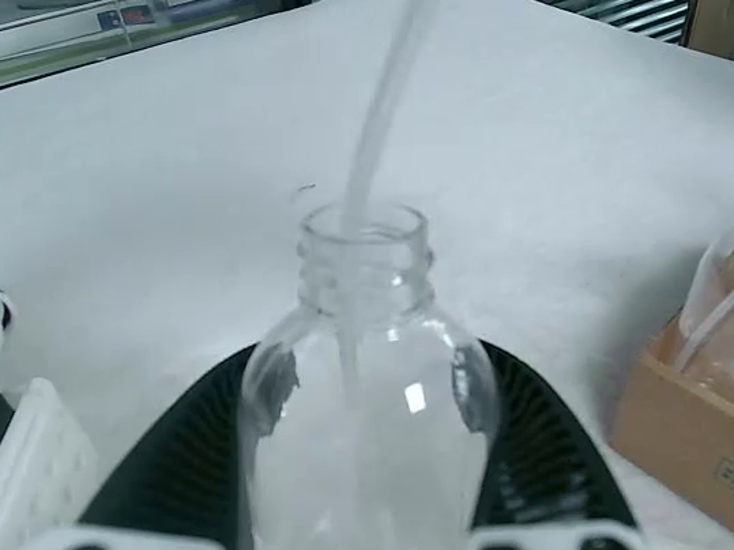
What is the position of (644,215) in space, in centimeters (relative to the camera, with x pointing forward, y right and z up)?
(40.2, 18.3, 3.9)

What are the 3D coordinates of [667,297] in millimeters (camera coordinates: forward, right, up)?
(336, 166, -12)

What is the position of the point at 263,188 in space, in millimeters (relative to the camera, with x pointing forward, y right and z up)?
(442, -74, 62)

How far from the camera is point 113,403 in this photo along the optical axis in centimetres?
29.0

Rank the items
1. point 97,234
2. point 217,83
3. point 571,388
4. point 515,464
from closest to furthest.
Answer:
point 515,464
point 571,388
point 97,234
point 217,83

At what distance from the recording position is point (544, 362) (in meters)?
0.306

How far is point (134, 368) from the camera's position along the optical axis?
308 mm

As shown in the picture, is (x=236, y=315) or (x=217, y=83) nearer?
(x=236, y=315)

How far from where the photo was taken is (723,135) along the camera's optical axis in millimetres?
475

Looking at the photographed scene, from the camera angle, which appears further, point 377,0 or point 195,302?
point 377,0

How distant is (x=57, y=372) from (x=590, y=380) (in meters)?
0.261

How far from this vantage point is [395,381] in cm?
11.6

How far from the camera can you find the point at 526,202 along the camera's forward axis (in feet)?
1.386

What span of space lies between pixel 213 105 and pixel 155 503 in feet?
1.697

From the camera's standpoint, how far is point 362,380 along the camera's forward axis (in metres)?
0.117

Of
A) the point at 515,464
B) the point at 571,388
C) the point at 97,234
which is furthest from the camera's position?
the point at 97,234

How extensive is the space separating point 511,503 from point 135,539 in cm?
5.1

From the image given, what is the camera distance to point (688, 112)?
19.99 inches

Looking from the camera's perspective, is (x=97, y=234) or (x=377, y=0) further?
(x=377, y=0)

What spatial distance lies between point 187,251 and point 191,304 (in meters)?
0.052

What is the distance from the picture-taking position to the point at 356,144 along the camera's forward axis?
48.9cm

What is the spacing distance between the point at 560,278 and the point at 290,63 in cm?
40.3

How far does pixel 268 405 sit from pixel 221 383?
1.1 centimetres
